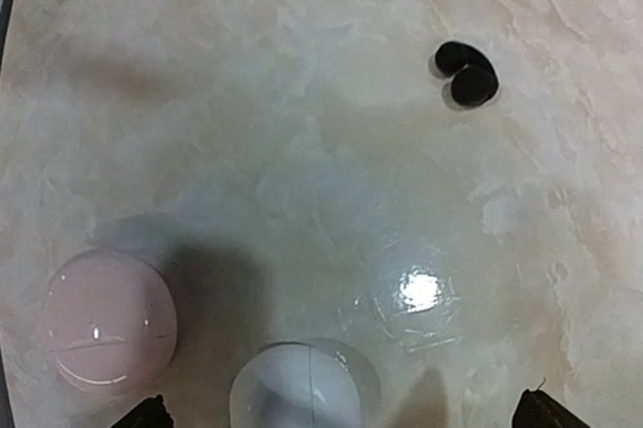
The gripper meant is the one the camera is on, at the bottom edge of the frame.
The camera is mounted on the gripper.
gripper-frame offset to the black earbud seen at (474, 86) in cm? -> 5.0 to the right / 5.8 up / 9.7 forward
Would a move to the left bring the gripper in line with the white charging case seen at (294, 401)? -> yes
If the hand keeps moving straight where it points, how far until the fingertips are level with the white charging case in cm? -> 1.9
